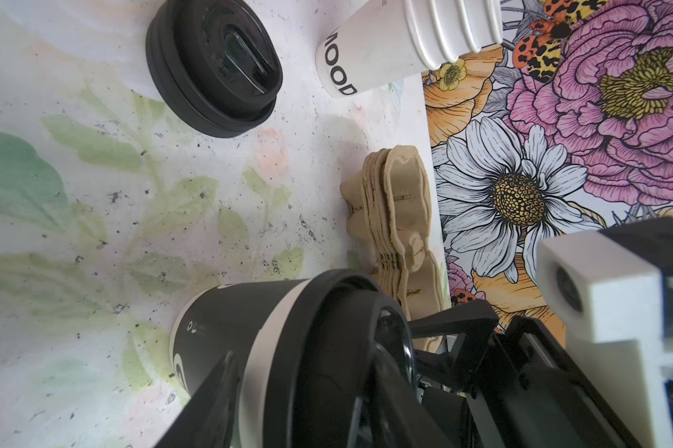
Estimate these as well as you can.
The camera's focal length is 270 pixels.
**If a laser pointer held at the white paper cup located at (413,29) put its dot on the black lid located at (211,57), in which direction across the image was it shining, right or left?**
Left.

**In an unmirrored copy of the camera image, which side of the black lid located at (211,57) would the white paper cup located at (413,29) appear on: left or right?**
Right.

